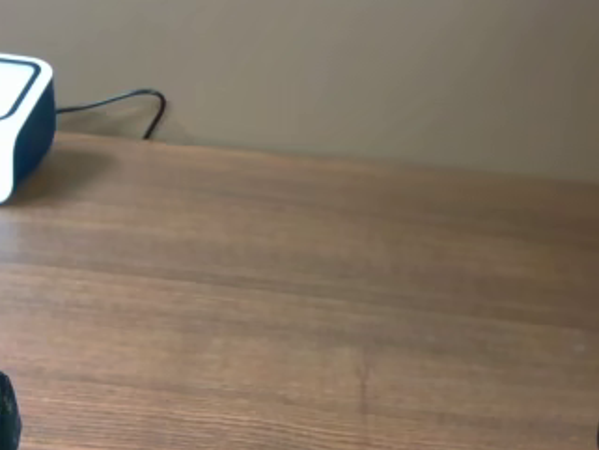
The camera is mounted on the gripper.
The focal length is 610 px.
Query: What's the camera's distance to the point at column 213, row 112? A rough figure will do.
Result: It's about 619 millimeters away.
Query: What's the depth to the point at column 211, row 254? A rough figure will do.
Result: Close to 461 millimeters.
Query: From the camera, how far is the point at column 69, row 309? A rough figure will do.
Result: It's roughly 390 millimeters from the lens.
